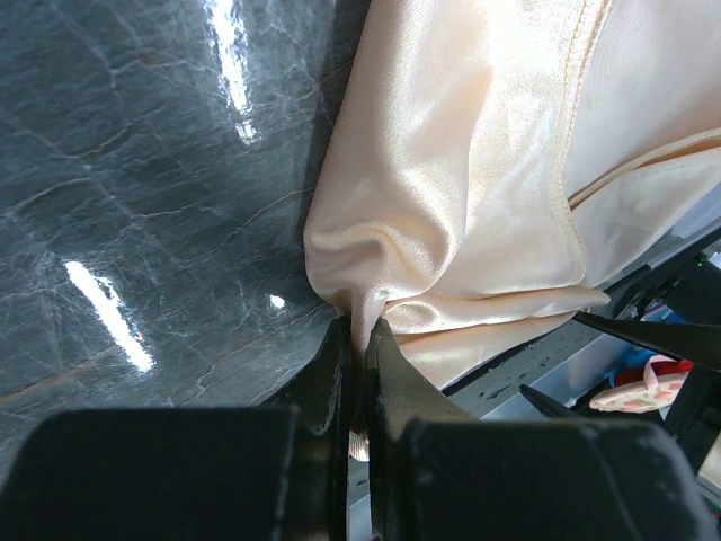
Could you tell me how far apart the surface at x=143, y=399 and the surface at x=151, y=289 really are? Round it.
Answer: 5 cm
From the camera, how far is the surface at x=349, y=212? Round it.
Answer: 11 cm
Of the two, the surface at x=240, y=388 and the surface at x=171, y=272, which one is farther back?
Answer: the surface at x=240, y=388
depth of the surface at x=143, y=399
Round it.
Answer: 13 cm
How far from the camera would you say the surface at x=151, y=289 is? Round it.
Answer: 10 cm
